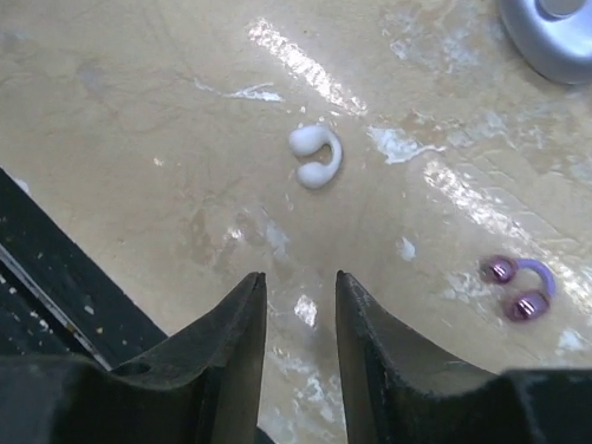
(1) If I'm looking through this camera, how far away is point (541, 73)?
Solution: Close to 190 mm.
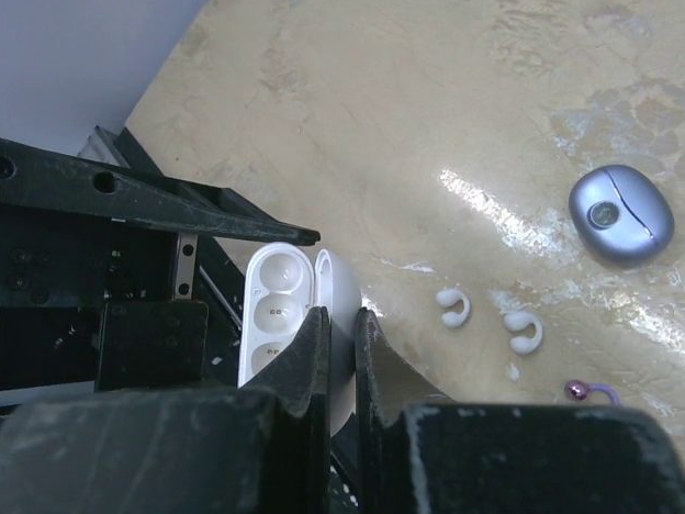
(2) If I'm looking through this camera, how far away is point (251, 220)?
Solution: Close to 163 mm.
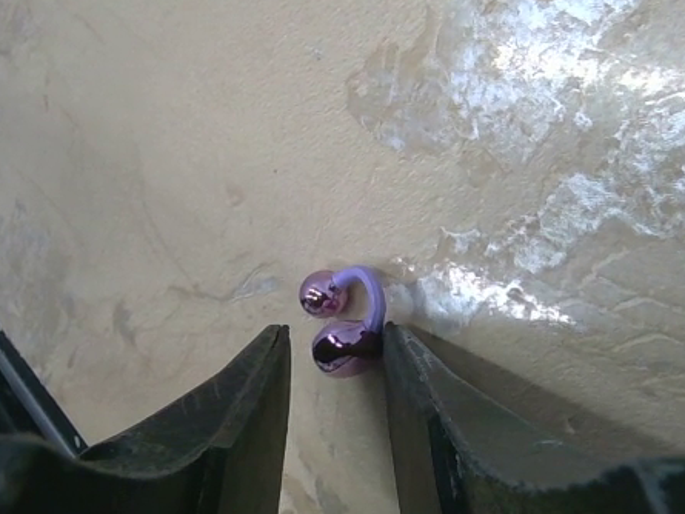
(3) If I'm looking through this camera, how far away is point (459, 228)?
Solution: Close to 139 mm.
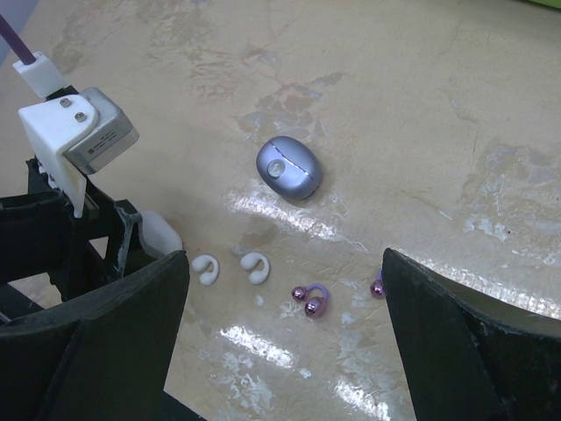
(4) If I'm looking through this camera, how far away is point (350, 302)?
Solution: Close to 274 mm.
